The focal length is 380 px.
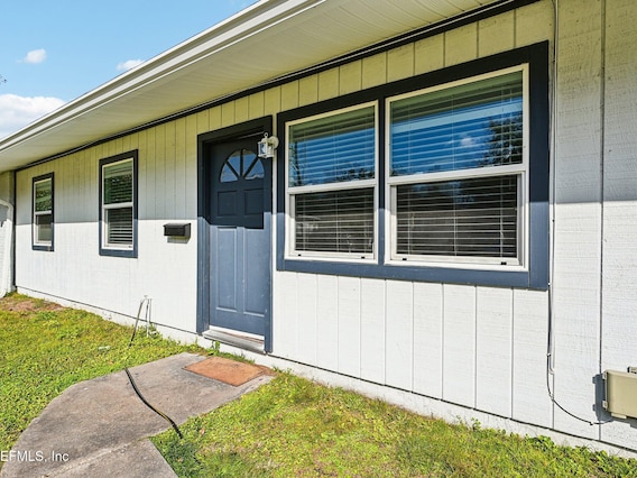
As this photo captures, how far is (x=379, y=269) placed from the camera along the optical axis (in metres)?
2.68

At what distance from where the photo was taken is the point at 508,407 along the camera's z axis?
222cm

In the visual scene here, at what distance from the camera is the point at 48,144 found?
5.25m

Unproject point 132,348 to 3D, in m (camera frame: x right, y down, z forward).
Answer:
(-1.98, 1.16, 3.94)

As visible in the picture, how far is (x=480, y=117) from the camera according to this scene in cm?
233

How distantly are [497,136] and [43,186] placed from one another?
7640 millimetres

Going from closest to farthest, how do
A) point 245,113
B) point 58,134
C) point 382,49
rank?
point 382,49 < point 245,113 < point 58,134

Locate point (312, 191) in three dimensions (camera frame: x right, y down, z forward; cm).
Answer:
(-5, -39, 311)

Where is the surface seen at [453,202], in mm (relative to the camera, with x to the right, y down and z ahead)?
(857, -232, 2438)

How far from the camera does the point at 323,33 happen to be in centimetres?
237

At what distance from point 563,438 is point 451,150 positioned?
1725 mm

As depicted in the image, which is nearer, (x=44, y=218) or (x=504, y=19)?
(x=504, y=19)

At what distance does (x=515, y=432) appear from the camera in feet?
7.25

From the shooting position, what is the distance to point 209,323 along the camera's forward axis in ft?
13.0

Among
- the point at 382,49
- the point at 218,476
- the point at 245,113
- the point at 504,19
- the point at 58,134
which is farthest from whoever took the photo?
the point at 58,134

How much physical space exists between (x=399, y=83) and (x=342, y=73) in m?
0.52

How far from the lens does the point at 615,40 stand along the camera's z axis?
6.40 feet

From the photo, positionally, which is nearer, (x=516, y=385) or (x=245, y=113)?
(x=516, y=385)

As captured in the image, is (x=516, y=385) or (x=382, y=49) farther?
(x=382, y=49)

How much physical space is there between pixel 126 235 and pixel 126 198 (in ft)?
1.64

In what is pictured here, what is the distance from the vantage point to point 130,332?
14.8 ft

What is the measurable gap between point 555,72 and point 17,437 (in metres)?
3.79

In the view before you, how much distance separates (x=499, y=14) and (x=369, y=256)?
66.4 inches
